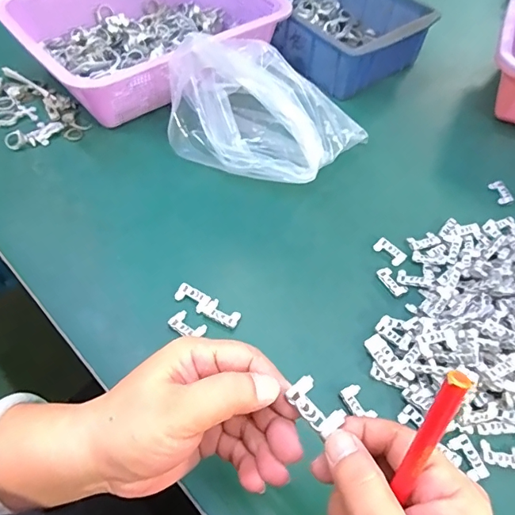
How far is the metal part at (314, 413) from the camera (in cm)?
22.7
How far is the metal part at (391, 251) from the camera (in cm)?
43.1
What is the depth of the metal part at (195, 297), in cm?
38.7
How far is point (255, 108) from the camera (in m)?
0.43
